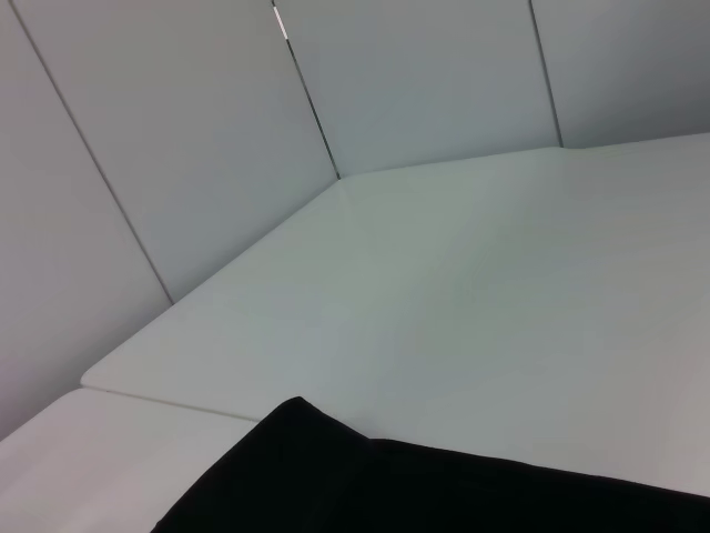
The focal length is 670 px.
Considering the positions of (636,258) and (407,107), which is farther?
(407,107)

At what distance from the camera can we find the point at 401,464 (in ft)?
1.553

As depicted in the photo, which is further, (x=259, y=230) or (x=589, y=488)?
(x=259, y=230)

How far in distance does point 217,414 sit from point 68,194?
0.396 meters

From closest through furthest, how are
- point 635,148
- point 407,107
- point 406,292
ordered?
point 406,292, point 635,148, point 407,107

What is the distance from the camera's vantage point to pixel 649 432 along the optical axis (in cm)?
43.0

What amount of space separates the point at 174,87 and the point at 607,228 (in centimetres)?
61.6

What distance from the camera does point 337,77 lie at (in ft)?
3.552

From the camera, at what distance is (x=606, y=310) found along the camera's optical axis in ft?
1.849

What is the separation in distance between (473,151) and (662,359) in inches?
23.61

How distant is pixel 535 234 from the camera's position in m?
0.735

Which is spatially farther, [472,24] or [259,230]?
[259,230]

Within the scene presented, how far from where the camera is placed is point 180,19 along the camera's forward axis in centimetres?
95.2

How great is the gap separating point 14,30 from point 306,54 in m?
0.439

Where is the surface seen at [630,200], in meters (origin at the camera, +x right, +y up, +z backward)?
(0.290, 0.074, -0.729)

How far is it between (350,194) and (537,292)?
52.7cm

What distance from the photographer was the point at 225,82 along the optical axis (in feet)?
3.334

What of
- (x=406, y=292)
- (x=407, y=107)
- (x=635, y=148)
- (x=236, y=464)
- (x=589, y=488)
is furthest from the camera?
(x=407, y=107)

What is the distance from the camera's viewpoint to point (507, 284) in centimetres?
66.0

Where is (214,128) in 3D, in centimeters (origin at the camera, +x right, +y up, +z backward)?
(-21.9, 21.0, -100.7)

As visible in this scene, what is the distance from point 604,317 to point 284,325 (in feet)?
1.151

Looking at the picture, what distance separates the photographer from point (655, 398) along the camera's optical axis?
45.5 cm

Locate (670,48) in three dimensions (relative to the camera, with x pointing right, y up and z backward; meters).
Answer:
(0.366, 0.262, -0.805)
